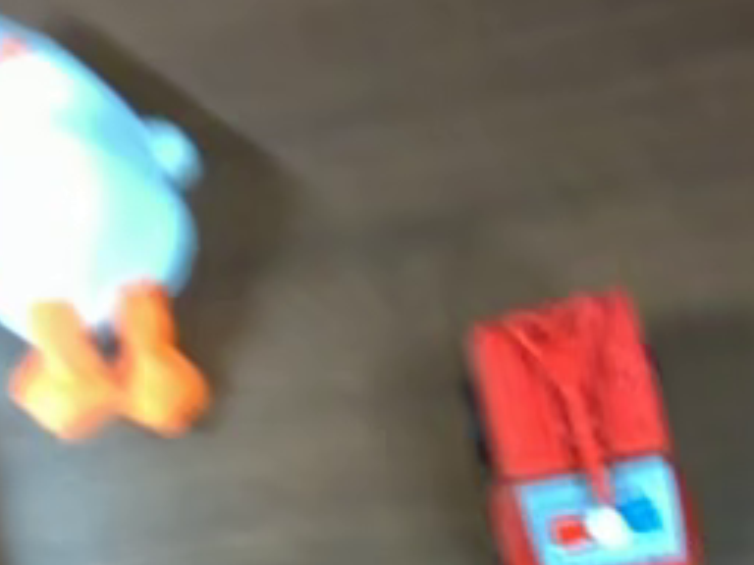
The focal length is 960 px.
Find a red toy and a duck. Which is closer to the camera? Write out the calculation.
Red toy: at (590, 519), depth: about 26.0 cm
Duck: at (54, 201), depth: about 30.3 cm
Depths: 26.0 < 30.3
Closer: red toy
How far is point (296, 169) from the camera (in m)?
0.36
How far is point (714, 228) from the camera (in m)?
0.33
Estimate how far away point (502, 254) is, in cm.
34.1
